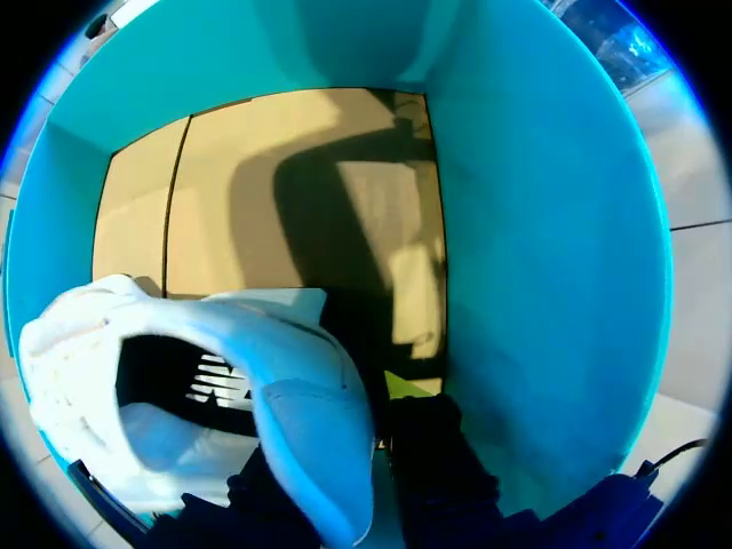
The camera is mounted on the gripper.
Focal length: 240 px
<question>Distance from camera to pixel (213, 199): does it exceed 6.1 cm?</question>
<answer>Yes</answer>
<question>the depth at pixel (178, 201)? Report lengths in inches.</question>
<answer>Maybe 5.7 in.</answer>
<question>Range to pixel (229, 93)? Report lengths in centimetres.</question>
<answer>I'd say 13.3 cm.</answer>
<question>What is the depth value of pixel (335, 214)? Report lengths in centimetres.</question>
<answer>Estimated at 15.1 cm.</answer>
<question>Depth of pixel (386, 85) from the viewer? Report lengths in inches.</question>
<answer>It's 5.8 in away.</answer>
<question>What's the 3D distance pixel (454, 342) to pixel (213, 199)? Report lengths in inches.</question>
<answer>roughly 7.7 in</answer>
